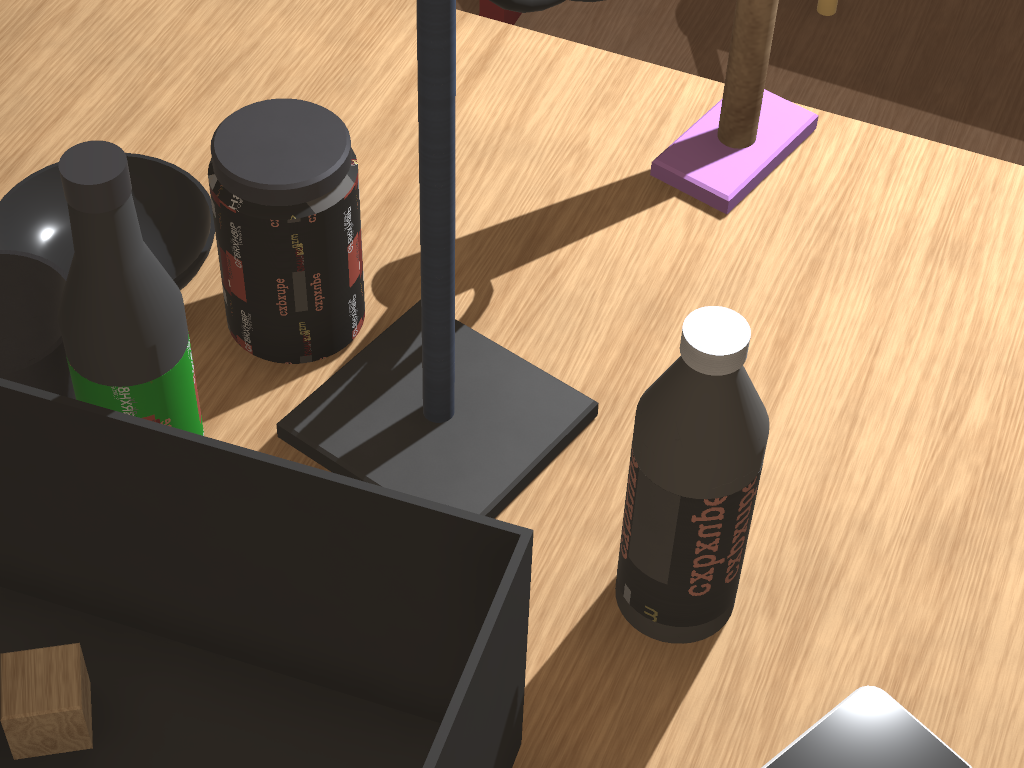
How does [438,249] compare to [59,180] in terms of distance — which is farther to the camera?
[59,180]

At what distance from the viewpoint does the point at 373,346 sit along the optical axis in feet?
3.386

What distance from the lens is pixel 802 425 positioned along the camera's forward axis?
1.021 m

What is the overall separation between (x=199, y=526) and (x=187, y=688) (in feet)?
0.354

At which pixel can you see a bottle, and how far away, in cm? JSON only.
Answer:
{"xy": [692, 484], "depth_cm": 82.6}

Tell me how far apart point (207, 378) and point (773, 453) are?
322 millimetres

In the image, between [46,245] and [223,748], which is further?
[46,245]

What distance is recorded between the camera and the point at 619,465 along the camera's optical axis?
39.28 inches

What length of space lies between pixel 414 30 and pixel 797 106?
0.886ft

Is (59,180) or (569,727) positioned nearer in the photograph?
(569,727)

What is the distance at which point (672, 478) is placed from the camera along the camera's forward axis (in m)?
0.827

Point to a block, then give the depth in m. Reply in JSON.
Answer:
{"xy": [45, 701], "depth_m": 0.841}

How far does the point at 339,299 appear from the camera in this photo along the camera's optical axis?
3.321 feet

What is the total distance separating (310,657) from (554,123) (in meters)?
0.453

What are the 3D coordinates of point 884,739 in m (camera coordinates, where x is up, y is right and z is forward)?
(-0.172, 0.180, 0.877)

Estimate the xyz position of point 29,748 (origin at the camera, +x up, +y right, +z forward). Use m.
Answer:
(-0.172, -0.228, 0.857)

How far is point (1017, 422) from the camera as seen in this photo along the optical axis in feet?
3.367

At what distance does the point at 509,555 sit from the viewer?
76.4 cm

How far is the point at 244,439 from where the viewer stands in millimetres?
1003
